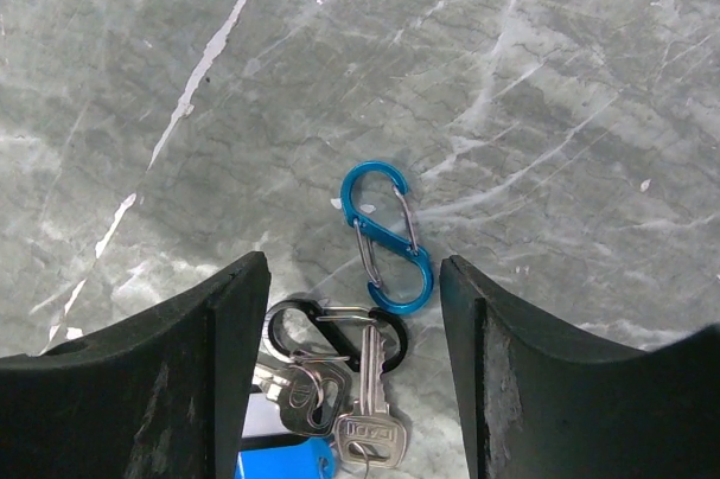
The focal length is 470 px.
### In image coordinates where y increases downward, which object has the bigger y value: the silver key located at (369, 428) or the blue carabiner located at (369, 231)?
The silver key

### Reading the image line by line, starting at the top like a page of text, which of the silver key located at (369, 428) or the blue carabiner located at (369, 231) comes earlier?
The blue carabiner

